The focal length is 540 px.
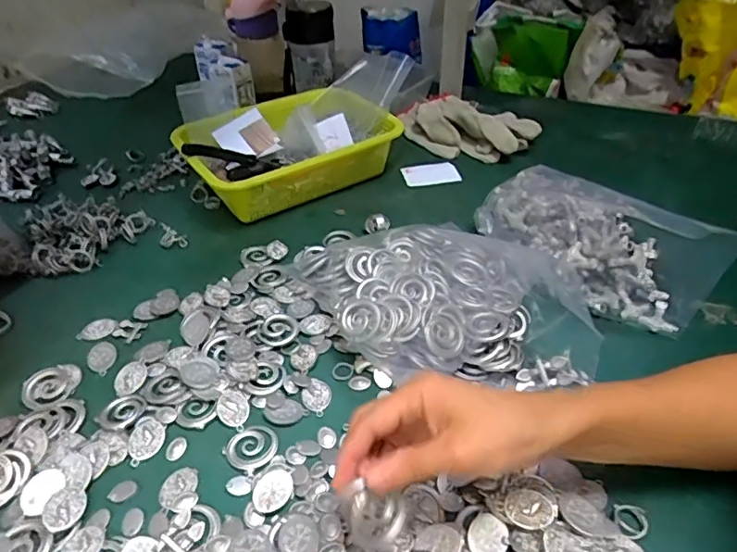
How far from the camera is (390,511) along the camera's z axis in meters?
0.305

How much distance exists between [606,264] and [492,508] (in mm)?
275

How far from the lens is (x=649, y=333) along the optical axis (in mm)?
497

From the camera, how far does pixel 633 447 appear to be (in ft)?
1.086

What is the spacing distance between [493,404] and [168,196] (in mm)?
577

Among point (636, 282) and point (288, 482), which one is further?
point (636, 282)

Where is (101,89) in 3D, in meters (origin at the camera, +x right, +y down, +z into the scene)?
(-0.487, -0.340, 0.976)

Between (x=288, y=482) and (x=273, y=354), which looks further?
(x=273, y=354)

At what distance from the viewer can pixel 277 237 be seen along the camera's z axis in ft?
2.091

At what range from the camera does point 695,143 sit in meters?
0.800

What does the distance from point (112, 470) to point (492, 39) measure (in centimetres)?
182.5

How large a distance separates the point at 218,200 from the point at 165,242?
10.1 cm

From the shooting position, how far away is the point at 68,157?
2.593ft

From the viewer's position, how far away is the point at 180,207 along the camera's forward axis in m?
0.706

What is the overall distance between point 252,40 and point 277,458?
2.375 feet

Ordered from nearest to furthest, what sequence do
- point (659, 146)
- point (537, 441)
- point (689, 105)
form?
point (537, 441) → point (659, 146) → point (689, 105)

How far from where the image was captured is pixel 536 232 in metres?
0.563

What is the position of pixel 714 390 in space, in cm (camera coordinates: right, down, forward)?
(21.5, 7.1, 33.3)

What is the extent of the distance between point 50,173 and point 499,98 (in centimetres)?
71.3

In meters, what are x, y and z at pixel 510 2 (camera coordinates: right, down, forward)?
(0.508, -0.978, 1.912)

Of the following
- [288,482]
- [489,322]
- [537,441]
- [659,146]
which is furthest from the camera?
[659,146]

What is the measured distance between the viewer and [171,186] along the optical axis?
29.19 inches

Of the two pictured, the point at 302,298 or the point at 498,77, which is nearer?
the point at 302,298
